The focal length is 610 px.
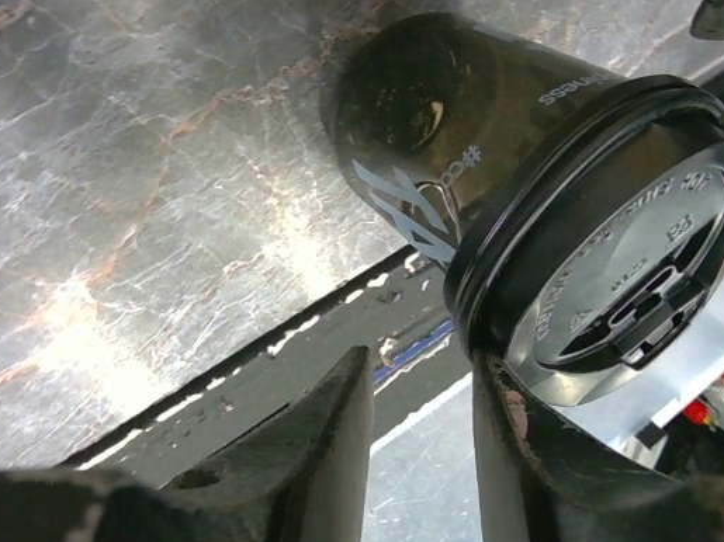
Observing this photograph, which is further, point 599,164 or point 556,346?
point 556,346

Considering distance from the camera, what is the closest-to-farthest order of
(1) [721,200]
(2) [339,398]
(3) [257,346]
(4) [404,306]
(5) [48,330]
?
(2) [339,398] < (1) [721,200] < (5) [48,330] < (3) [257,346] < (4) [404,306]

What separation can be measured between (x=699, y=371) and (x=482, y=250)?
2.261ft

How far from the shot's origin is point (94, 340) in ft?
0.639

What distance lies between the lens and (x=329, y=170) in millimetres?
204

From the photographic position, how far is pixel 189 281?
7.91 inches

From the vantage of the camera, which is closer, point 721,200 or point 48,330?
point 721,200

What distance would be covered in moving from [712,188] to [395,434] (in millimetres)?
247

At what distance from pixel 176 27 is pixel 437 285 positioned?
16.2 centimetres

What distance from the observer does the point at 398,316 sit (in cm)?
27.5

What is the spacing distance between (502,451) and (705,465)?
13.427ft

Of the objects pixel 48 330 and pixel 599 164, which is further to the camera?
pixel 48 330

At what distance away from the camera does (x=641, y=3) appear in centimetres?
23.8

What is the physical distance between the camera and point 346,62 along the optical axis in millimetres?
183

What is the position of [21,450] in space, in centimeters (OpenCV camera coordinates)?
(-10.8, 5.8, 20.6)

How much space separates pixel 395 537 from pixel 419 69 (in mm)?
366

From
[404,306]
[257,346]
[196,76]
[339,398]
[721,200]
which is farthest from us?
[404,306]

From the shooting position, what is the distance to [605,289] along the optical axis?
0.423 feet

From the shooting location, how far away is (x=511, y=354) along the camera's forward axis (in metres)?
0.125

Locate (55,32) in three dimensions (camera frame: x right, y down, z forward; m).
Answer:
(-0.066, -0.052, 0.140)

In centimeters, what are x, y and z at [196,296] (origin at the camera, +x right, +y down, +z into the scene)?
(-5.4, 0.9, 20.6)

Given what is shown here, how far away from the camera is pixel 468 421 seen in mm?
386
